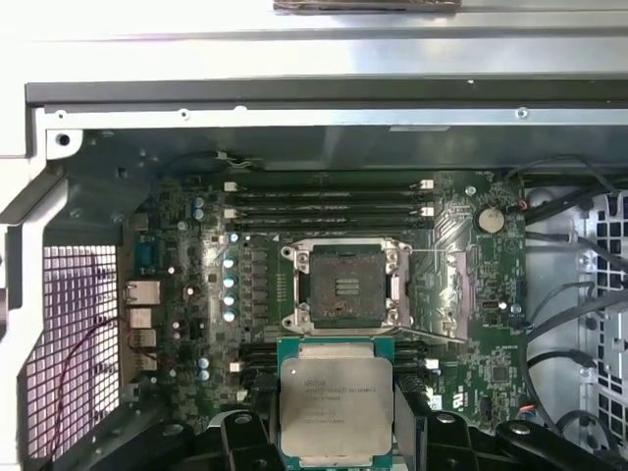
ok so the point at (457, 72) and the point at (293, 95), which one is further away from the camera in this shot
Reply in plain English.
=> That would be the point at (457, 72).
ok so the point at (449, 260) and the point at (294, 134), which one is further away from the camera in this shot
Reply in plain English.
=> That would be the point at (449, 260).
Depth to the point at (374, 188), please. Reply in plain English.
=> 0.308 metres.
Estimate the distance between the camera and the point at (327, 17). Reply in plain English.
=> The point at (327, 17) sits about 0.330 metres away.
Find the depth of the point at (225, 299). Reply in plain English.
=> Depth: 0.299 metres.
Next, the distance between the point at (457, 72) and the point at (293, 95). Reply in plain English.
=> Best guess: 0.235 metres.
